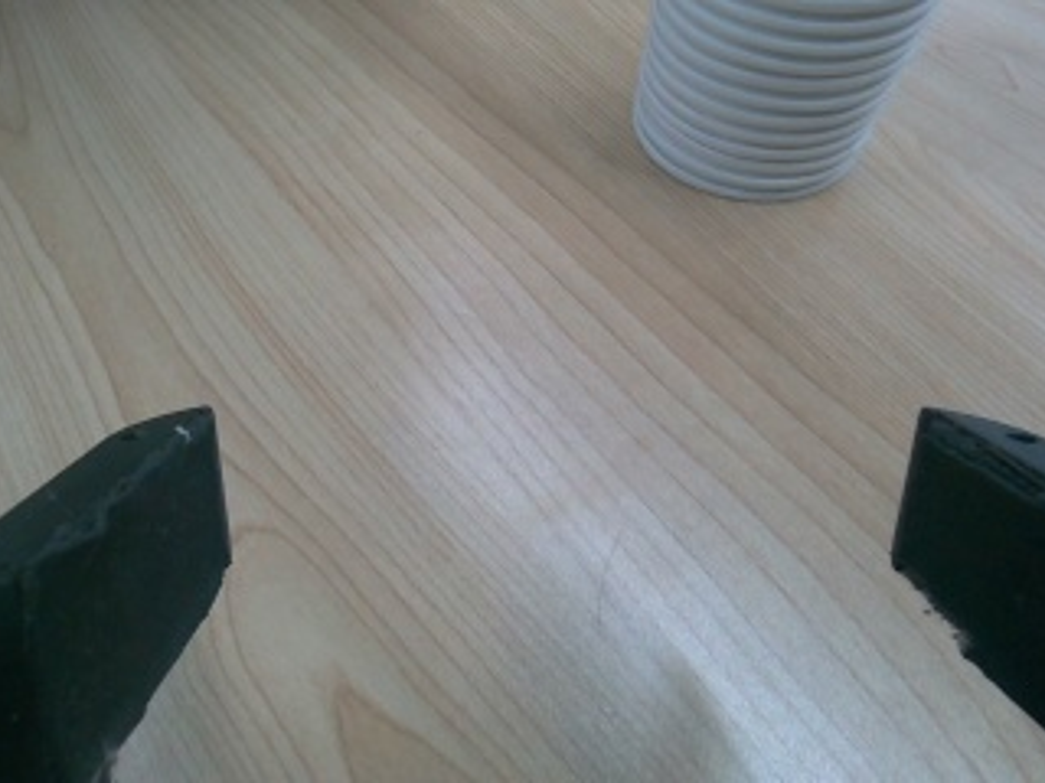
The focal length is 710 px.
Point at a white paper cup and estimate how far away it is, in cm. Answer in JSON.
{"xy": [769, 73], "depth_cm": 17.8}
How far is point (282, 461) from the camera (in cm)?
16.7
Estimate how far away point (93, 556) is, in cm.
6.4
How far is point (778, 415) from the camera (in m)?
0.17
